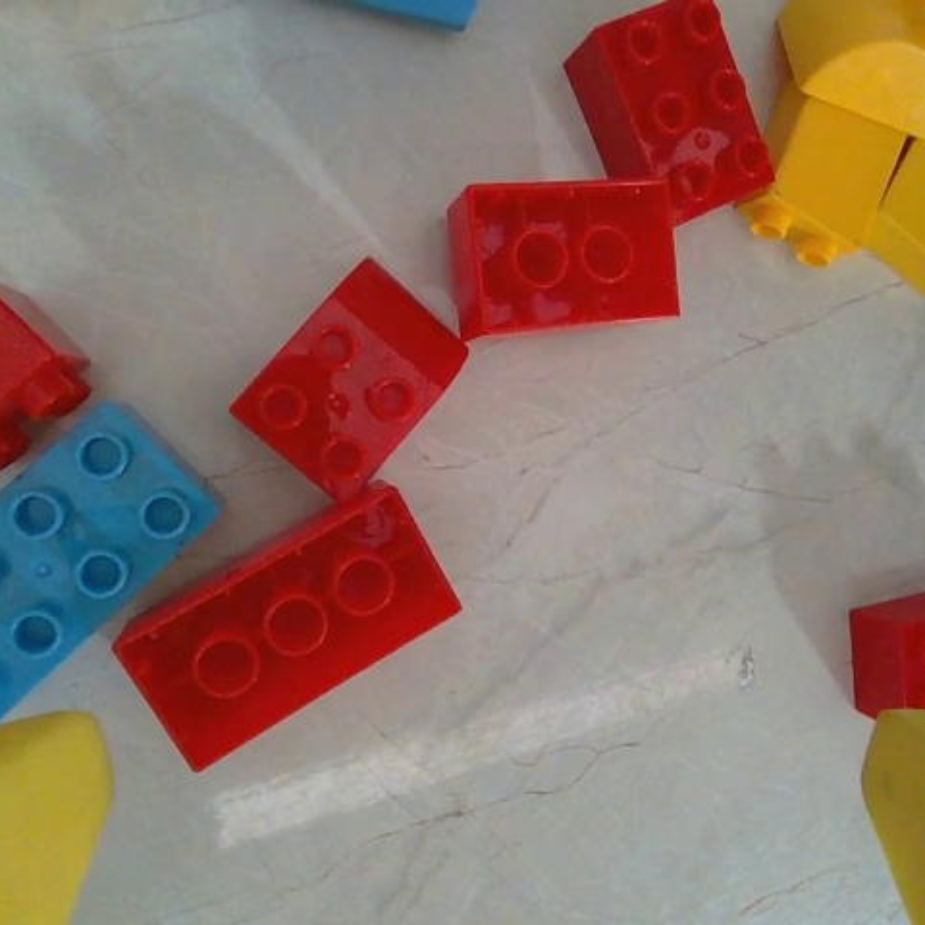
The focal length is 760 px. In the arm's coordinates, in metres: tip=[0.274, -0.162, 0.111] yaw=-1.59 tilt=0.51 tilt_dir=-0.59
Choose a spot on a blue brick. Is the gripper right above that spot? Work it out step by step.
Blue brick: at (39, 579)
Spot straight below the gripper: (385, 622)
Gap right in the picture ≈ -0.066 m
Gap up in the picture ≈ 0.013 m
Picture right, in the arm's axes = (cos(yaw), sin(yaw)) = (cos(-1.59), sin(-1.59)) = (-0.019, -1.000)
Picture up, in the arm's axes = (-sin(yaw), cos(yaw)) = (1.000, -0.019)
Move = gap right × picture right + gap up × picture up = -0.066 × (-0.019, -1.000) + 0.013 × (1.000, -0.019) = (0.014, 0.066) m
Target = tip + move = (0.274, -0.162) + (0.014, 0.066) = (0.288, -0.096) m
Distance to move = √(0.014² + 0.066²) = 0.067 m
Lined up (within 0.02 m)? 0.067 ≥ 0.02, so no
